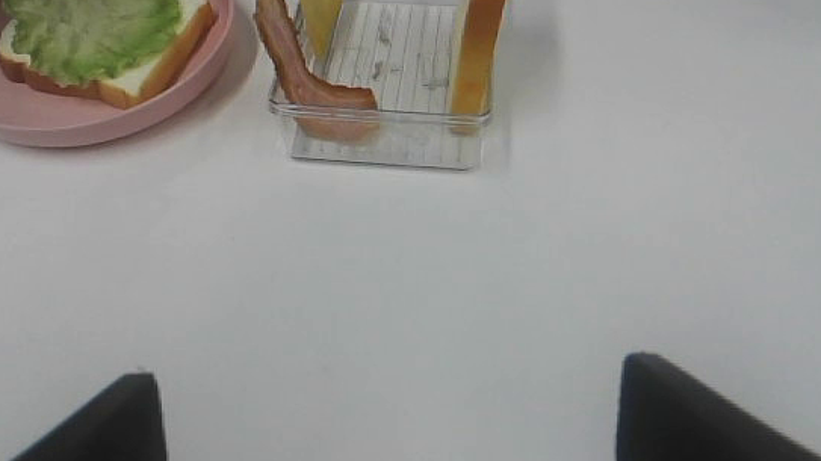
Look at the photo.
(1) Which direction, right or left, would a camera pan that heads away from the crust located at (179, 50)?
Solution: Right
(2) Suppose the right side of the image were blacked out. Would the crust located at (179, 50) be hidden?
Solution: No
